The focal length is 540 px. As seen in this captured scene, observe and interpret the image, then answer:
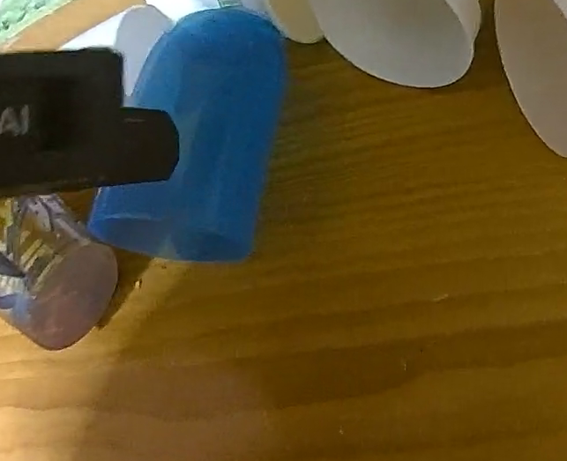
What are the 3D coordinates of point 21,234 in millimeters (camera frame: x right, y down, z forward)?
(-115, -3, 219)

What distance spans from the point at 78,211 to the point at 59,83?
9.13 inches

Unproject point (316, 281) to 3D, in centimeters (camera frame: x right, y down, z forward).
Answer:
(1.3, 2.0, 21.6)

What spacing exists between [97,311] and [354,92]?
0.15 m

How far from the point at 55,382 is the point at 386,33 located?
0.23 m

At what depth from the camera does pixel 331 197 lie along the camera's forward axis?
0.23m

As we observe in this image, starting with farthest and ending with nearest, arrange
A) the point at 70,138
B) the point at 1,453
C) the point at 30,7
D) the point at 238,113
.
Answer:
the point at 30,7 > the point at 1,453 > the point at 238,113 > the point at 70,138

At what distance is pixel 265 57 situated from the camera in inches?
8.63

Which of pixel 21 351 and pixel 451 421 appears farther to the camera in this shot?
pixel 21 351

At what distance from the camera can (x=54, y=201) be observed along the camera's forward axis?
0.24 meters

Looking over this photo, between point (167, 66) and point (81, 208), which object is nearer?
point (167, 66)

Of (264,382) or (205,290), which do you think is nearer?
(264,382)

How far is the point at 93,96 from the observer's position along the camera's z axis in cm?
7.5

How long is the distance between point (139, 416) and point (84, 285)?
0.209ft

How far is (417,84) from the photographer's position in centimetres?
22.2

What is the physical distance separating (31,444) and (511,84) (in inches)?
11.51

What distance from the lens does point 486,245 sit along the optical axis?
0.19 meters

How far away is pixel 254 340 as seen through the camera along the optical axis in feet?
0.72

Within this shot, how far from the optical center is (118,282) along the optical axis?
0.26 m

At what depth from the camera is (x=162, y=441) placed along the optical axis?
8.81 inches

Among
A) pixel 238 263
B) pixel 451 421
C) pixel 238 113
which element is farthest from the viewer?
pixel 238 263

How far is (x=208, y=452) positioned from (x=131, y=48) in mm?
185

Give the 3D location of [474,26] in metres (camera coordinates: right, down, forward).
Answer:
(0.066, -0.078, 0.183)
